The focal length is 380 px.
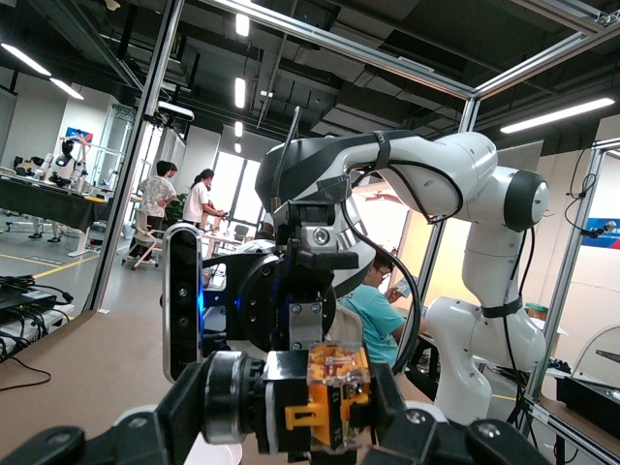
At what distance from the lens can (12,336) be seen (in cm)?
93.4

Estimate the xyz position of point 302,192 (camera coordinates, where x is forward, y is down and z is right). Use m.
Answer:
(0.401, -0.047, -0.011)

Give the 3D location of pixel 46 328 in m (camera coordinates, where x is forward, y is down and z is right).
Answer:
(1.061, 0.263, -0.763)

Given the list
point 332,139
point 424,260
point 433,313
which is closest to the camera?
point 332,139

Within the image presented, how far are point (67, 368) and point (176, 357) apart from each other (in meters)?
0.811

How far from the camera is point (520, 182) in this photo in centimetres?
61.3

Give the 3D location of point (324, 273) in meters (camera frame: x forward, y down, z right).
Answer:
(0.262, 0.026, 0.008)

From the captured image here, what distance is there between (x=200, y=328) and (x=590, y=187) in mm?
1924

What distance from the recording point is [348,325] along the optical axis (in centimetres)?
193.8

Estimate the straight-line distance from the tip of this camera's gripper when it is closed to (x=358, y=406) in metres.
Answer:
0.039

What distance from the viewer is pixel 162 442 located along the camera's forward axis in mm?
102

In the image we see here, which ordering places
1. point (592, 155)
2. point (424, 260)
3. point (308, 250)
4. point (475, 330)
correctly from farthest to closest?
point (592, 155) > point (424, 260) > point (475, 330) > point (308, 250)

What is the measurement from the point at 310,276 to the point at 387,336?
1.737 metres

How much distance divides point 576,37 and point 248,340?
1.220m

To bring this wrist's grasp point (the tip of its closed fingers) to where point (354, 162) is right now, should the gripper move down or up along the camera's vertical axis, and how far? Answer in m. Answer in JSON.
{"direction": "up", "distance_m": 0.152}

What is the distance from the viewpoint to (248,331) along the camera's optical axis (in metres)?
0.282

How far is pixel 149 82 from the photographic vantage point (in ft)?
4.082

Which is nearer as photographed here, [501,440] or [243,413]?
[501,440]

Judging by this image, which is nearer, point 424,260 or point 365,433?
point 365,433

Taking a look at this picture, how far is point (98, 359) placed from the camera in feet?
3.098

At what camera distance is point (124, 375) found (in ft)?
2.963

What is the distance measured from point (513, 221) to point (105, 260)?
1.223 m

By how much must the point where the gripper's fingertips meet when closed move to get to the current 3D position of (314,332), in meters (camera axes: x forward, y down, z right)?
(0.101, 0.006, 0.011)

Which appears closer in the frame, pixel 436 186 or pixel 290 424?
pixel 290 424

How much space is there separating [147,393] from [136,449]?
880mm

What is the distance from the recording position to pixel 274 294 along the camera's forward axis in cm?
27.7

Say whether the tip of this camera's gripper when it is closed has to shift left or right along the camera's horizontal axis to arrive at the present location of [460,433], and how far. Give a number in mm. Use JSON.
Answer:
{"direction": "right", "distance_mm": 55}
